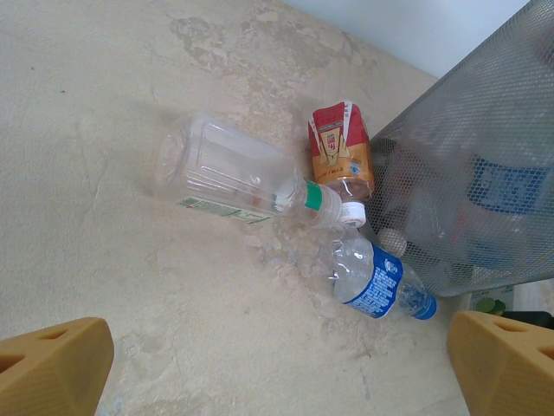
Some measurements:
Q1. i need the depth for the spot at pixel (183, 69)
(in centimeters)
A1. 33.2 cm

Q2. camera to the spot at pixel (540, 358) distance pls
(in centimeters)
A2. 6.3 cm

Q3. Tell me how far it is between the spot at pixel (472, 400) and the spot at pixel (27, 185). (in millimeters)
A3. 251 mm

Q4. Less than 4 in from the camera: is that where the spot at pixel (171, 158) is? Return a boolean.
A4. False

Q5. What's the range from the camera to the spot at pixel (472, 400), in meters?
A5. 0.082 m

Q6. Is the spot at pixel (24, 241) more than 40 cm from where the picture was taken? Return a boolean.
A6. False

